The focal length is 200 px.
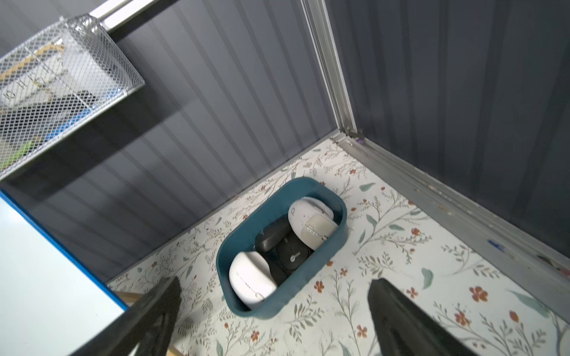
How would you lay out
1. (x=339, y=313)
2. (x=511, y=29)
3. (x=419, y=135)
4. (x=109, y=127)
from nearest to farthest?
(x=511, y=29), (x=339, y=313), (x=419, y=135), (x=109, y=127)

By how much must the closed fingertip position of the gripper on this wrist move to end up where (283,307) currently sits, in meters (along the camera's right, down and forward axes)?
(0.010, 0.157, 0.240)

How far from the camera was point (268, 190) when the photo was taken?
56.0cm

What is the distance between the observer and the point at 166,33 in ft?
1.319

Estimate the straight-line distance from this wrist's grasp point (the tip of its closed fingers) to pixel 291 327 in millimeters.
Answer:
276

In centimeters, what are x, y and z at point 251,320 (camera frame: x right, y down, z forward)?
(-4.6, 23.7, 34.8)

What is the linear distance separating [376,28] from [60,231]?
85.6cm

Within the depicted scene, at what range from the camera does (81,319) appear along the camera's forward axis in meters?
0.270

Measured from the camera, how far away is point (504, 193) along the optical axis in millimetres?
285

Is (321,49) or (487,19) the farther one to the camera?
(321,49)

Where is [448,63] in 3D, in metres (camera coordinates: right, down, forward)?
(0.226, -0.136, 0.262)

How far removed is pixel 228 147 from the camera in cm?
55.0

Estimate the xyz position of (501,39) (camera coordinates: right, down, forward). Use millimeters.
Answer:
(231, -129, 204)

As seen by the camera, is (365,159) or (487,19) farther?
(365,159)

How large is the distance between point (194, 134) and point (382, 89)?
1.445 feet

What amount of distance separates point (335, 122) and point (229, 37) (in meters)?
0.357

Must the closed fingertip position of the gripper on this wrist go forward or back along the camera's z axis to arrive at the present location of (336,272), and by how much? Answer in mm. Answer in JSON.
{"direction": "forward", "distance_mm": 240}

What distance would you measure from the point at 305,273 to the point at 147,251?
1.867 ft

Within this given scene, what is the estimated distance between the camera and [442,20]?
0.797ft

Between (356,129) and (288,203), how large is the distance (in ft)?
1.005

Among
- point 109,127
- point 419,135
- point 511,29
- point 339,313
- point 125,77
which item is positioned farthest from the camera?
point 109,127

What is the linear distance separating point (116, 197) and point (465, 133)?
748mm

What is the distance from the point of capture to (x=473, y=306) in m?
0.237

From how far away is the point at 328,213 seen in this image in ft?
1.198

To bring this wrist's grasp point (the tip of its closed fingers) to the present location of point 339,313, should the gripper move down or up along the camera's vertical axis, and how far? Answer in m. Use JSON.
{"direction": "down", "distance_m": 0.141}

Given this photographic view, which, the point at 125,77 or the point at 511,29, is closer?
the point at 511,29

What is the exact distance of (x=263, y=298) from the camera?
31.6 cm
